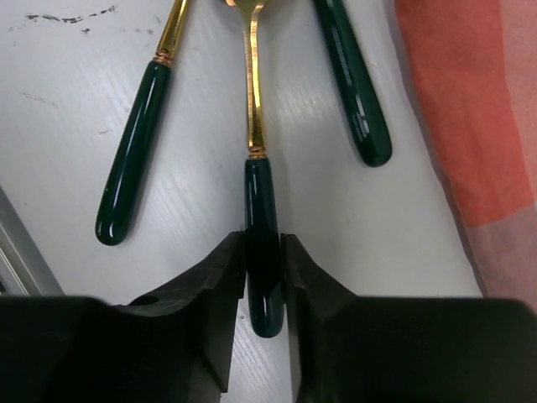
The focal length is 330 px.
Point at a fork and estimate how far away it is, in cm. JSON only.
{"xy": [134, 159], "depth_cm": 14.2}
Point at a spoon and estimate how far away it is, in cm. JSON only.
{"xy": [263, 201], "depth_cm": 13.6}
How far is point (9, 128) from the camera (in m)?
0.150
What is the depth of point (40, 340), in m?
0.031
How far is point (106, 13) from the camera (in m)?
0.139
